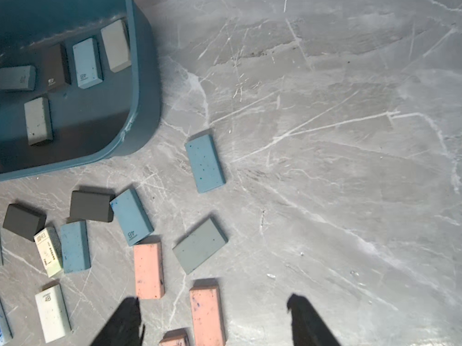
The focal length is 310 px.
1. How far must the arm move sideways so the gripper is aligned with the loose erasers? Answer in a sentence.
Relative to the jaws, the side-to-side position of the loose erasers is 6 centimetres left.
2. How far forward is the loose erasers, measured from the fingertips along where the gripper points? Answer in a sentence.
To be level with the loose erasers, the gripper must still advance 14 centimetres.
